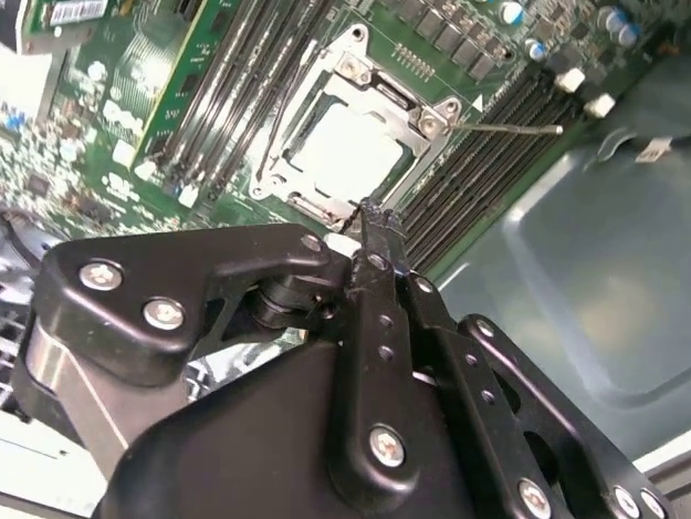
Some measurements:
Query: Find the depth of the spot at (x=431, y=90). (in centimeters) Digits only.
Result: 20.7
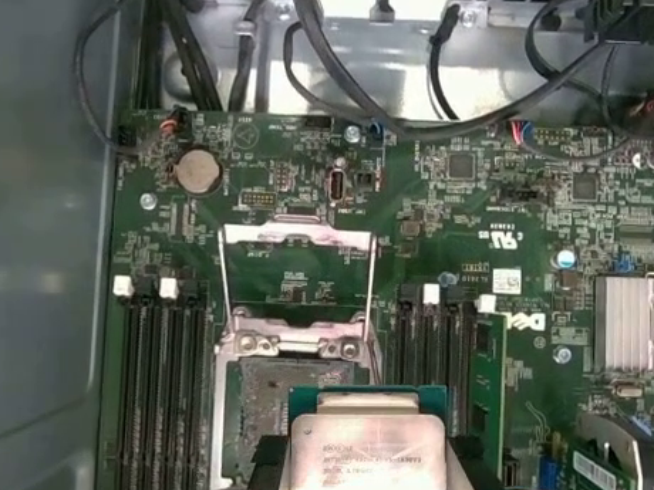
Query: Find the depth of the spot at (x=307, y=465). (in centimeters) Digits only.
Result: 15.6
